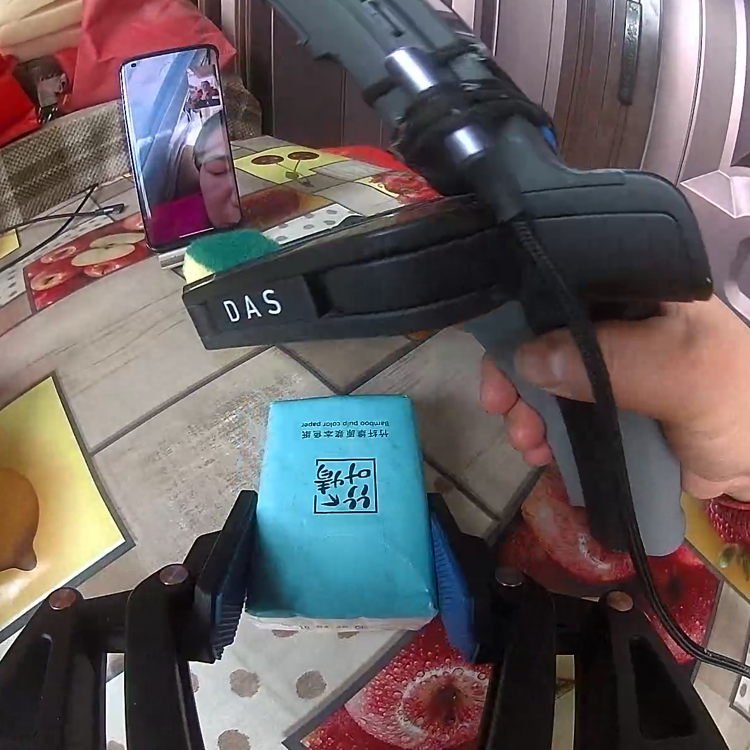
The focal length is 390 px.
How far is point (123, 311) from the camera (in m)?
0.21
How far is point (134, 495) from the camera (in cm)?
13.2
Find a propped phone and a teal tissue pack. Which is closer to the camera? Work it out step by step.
Propped phone: at (173, 96), depth ~ 18.9 cm
Teal tissue pack: at (342, 553), depth ~ 9.6 cm
Comparison: 9.6 < 18.9
Closer: teal tissue pack
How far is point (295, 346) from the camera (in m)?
0.19
